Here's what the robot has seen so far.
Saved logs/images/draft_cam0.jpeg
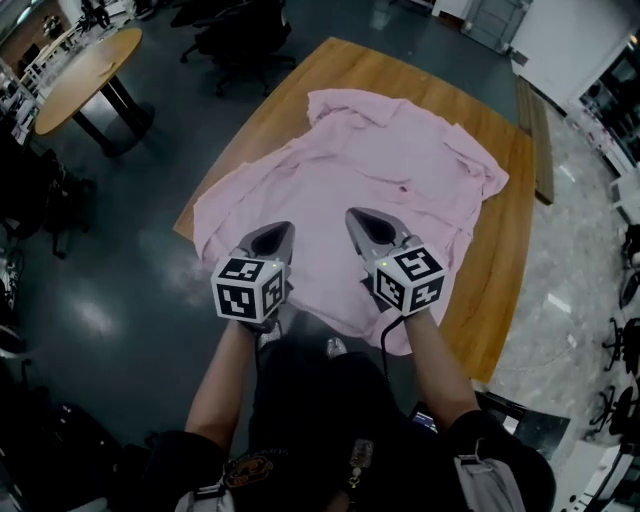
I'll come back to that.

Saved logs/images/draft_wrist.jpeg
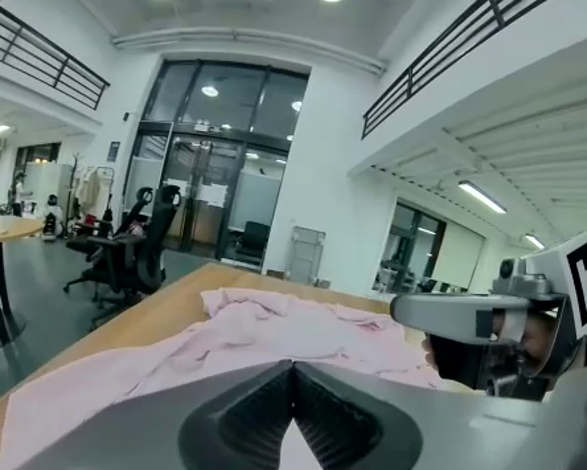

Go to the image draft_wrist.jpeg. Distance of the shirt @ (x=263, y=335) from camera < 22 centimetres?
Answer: No
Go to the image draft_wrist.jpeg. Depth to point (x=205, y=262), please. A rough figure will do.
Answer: 373 centimetres
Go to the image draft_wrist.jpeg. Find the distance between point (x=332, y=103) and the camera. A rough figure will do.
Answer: 377 centimetres
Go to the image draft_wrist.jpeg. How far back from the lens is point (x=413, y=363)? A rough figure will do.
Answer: 39 centimetres
